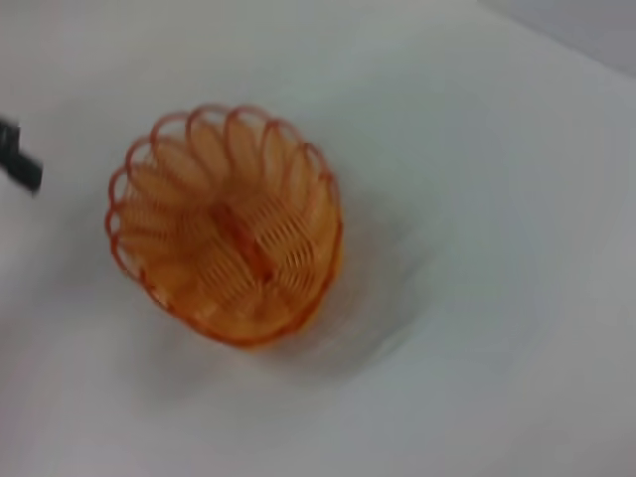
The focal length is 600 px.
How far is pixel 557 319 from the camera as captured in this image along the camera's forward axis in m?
0.332

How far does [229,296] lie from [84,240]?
143 mm

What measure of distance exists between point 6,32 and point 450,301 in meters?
0.547

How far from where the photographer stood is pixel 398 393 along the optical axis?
13.05 inches

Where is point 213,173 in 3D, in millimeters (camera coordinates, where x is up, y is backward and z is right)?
(48, -431, -80)

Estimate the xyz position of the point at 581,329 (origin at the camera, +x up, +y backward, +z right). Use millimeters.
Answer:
(-48, -326, 138)

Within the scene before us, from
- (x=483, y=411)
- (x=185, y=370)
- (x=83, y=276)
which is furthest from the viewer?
(x=83, y=276)

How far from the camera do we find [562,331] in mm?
328

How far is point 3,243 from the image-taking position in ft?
1.539

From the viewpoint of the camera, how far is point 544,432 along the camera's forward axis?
303 mm

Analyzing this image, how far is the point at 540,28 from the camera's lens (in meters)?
0.446

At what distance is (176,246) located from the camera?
1.320 feet

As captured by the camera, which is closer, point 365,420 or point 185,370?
point 365,420

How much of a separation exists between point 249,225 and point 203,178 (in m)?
0.058

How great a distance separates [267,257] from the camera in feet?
1.264

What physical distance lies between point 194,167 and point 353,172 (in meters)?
0.114

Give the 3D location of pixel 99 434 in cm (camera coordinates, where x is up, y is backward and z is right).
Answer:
(-11.7, -36.5, -13.5)

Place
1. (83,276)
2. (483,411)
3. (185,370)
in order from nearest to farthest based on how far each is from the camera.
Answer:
(483,411) → (185,370) → (83,276)

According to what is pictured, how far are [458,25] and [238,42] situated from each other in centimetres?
18.9

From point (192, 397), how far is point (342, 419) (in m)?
0.094

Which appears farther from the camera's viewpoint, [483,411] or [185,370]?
[185,370]

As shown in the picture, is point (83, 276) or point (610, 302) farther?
point (83, 276)

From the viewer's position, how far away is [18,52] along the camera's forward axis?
23.70 inches
